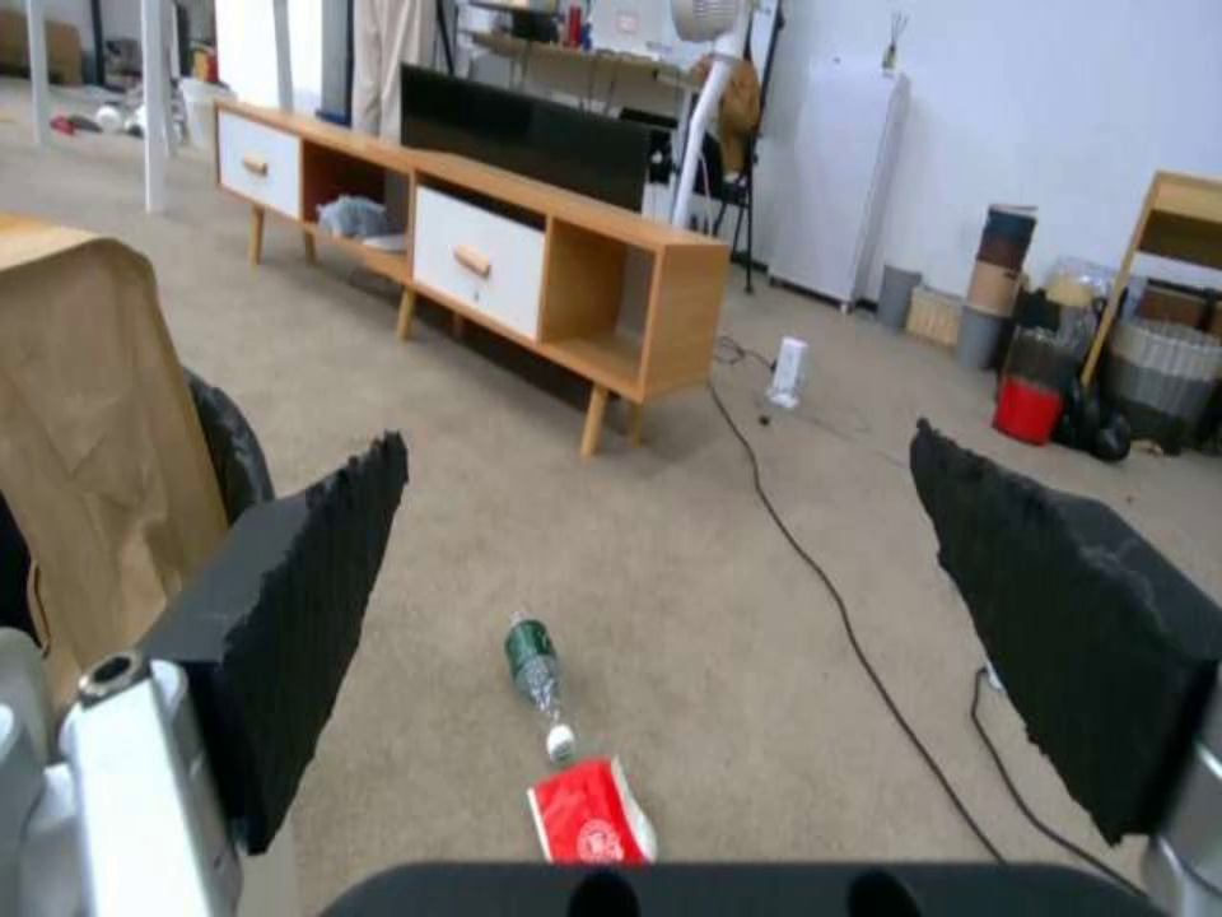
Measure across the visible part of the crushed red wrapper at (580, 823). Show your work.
True size: about 10.7 cm
Edge pixels: (538, 836), (638, 806)
Apparent size = sqrt((638 - 538)^2 + (836 - 806)^2) = 104 px
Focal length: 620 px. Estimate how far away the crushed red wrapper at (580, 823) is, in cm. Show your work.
Depth = focal length * true size / apparent size = 620 * 10.7 / 104 = 63.8 cm
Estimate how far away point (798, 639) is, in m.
1.017
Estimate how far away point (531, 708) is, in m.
0.783
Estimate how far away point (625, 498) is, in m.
1.282
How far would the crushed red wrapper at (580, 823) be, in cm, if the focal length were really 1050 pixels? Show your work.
Depth = focal length * true size / apparent size = 1050 * 10.7 / 104 = 108.0 cm
